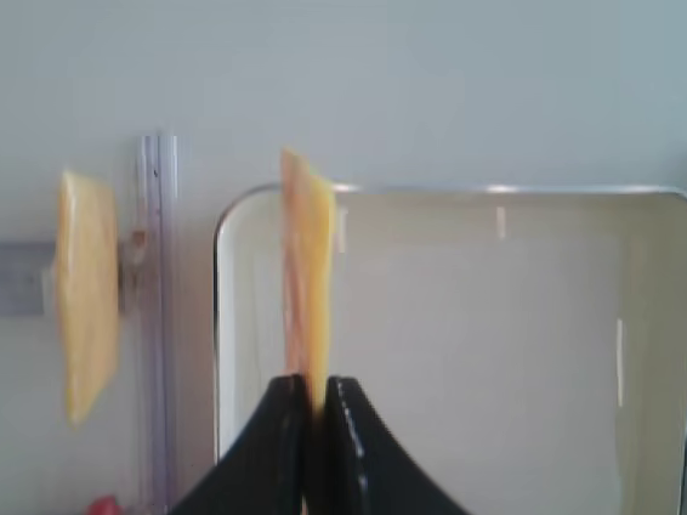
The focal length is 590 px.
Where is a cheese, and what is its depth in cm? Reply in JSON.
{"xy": [86, 239], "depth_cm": 19.9}
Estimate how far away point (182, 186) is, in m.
0.28
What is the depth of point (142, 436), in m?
0.29
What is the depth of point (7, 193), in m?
0.27
